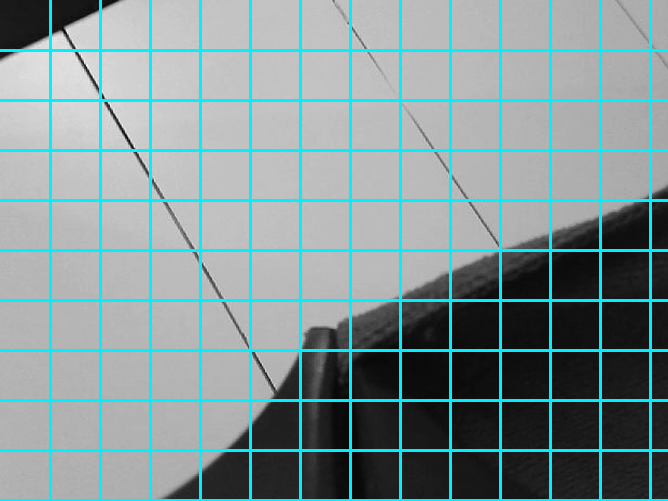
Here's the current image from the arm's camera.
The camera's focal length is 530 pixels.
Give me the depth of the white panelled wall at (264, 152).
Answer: Roughly 0.776 meters
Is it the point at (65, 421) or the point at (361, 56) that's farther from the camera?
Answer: The point at (361, 56)
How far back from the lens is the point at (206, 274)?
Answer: Roughly 0.735 meters
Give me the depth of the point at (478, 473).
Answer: Roughly 0.067 meters
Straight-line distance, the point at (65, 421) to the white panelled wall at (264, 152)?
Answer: Roughly 0.433 meters
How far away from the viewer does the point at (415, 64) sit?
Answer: Roughly 0.822 meters
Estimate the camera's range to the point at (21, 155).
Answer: Roughly 0.737 meters
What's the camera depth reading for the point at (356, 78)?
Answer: Roughly 0.809 meters
